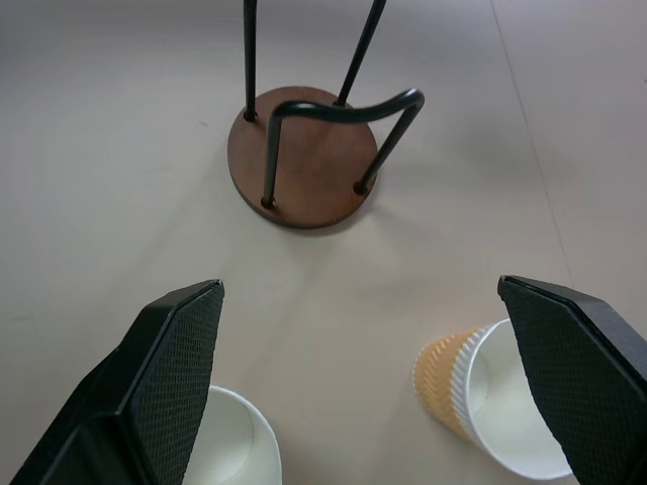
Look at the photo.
sensor-to-pixel (199, 317) distance:
3.4 inches
pixel (319, 275) depth (from camera):
10.3 inches
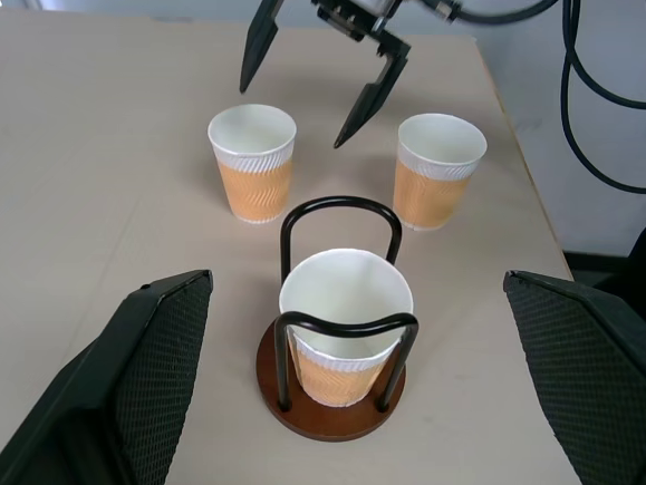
sensor-to-pixel (479, 219) distance:
16.1 inches
pixel (420, 166) depth (from camera):
13.8 inches
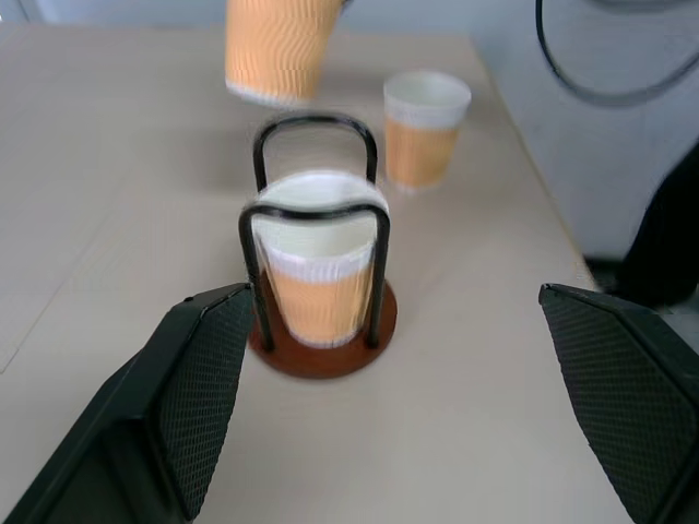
sensor-to-pixel (115, 237) distance:
13.6 inches
pixel (413, 290) depth (from camera):
12.1 inches
